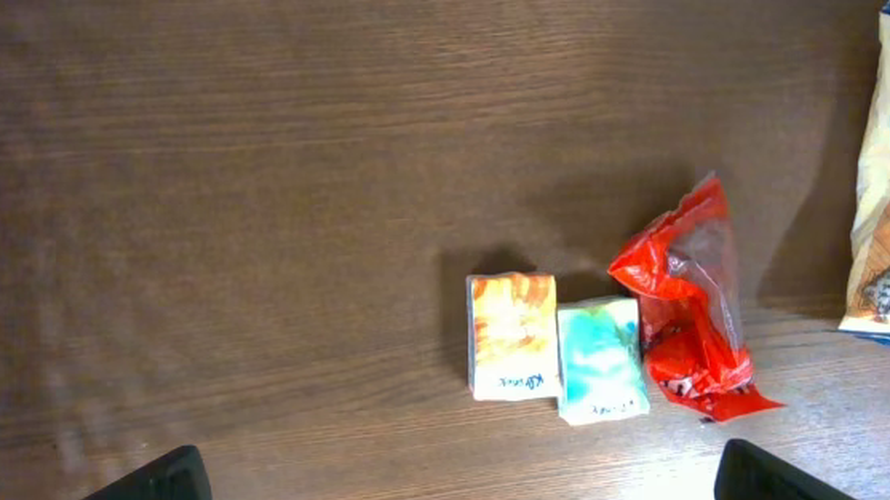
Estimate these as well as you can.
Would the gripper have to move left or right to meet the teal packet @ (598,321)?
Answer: right
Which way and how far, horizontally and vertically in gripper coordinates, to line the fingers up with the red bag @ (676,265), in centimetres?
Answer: 12.9 cm to the right / 5.5 cm down
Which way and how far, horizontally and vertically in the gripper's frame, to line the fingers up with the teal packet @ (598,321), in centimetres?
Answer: 8.0 cm to the right / 8.5 cm down
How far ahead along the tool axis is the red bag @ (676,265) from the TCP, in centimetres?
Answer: 22.1 cm
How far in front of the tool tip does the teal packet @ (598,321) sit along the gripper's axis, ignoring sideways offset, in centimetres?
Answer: 20.5 cm
